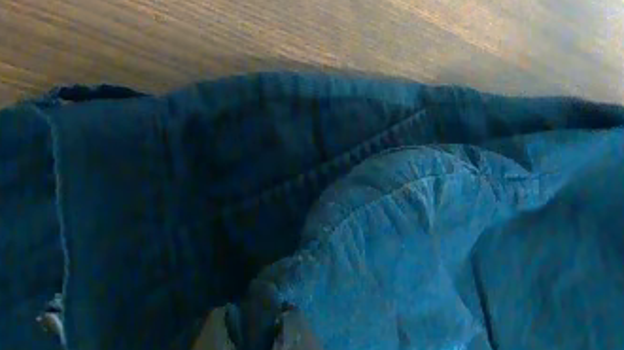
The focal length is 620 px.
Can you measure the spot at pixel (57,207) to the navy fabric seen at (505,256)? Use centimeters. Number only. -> 22.0
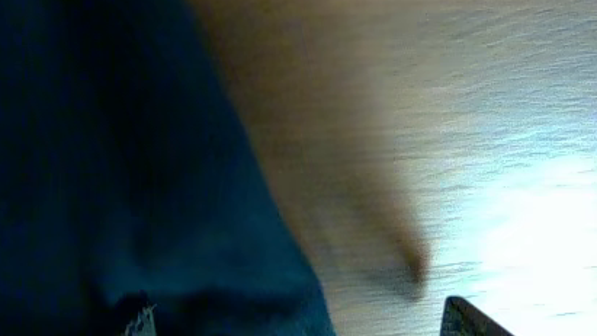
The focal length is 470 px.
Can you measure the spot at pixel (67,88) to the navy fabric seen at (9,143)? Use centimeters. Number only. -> 1.5
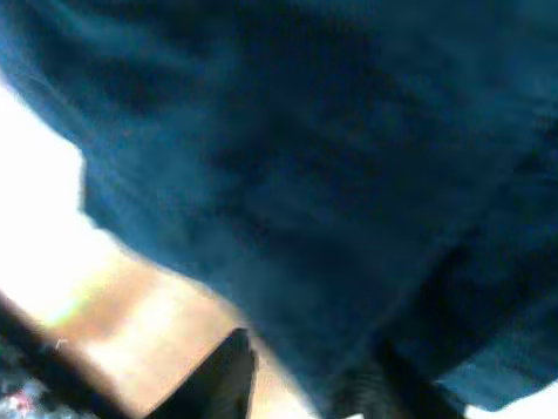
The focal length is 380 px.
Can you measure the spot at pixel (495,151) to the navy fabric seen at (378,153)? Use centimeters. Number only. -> 3.5
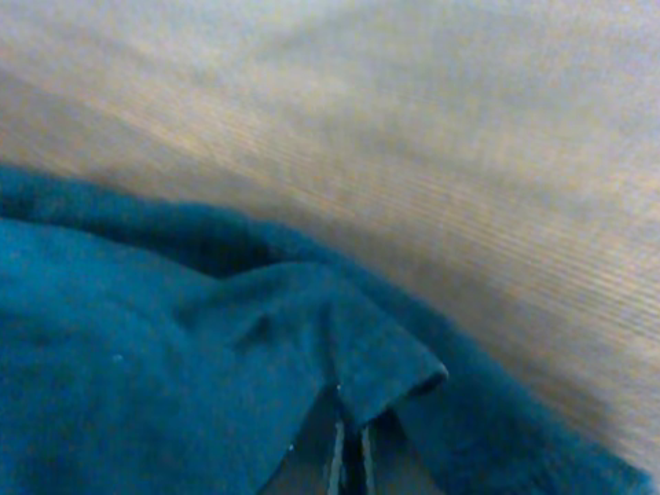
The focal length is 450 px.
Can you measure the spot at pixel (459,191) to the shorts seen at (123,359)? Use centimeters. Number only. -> 14.6
